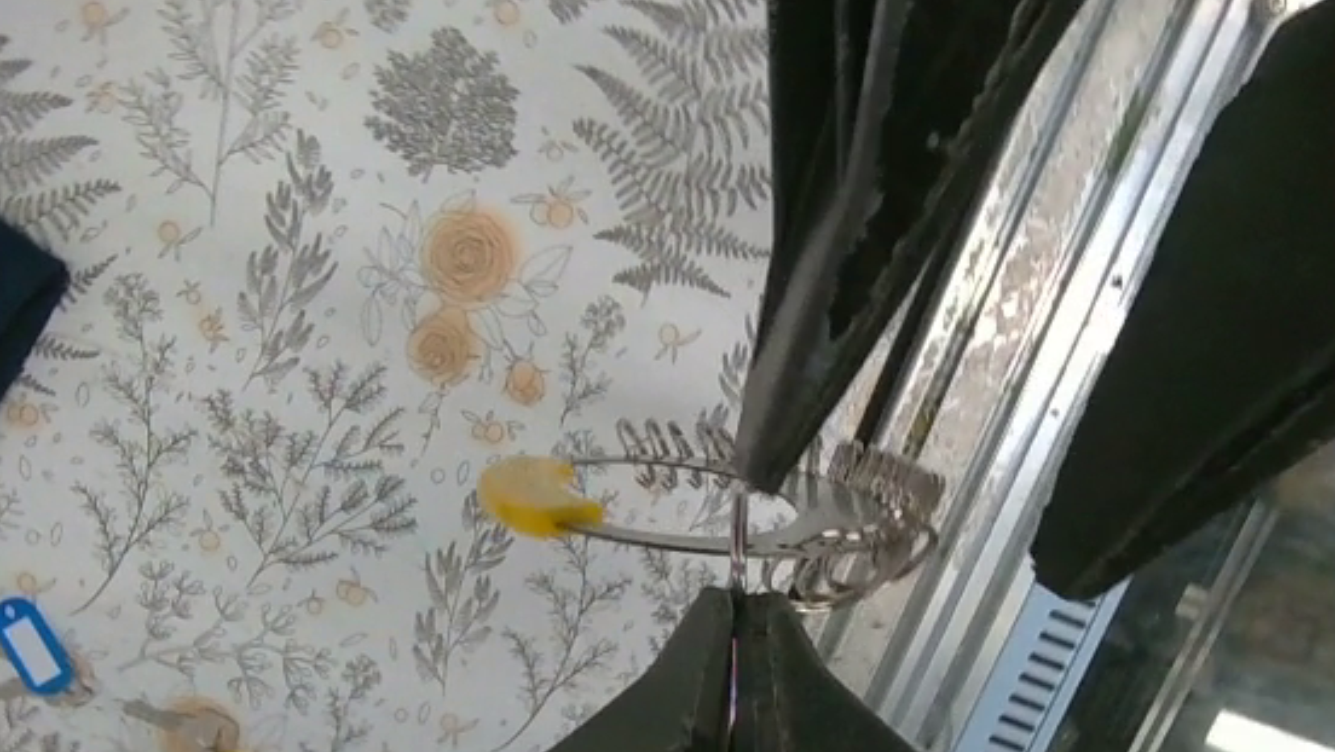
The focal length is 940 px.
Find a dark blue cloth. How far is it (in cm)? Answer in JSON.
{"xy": [18, 281], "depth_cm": 38.2}
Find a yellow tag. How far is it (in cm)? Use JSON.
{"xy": [523, 492], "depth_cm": 41.4}
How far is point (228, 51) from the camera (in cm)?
38.0
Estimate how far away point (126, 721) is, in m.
0.439
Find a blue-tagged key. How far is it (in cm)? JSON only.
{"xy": [25, 632], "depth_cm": 42.6}
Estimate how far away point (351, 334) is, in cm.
40.3
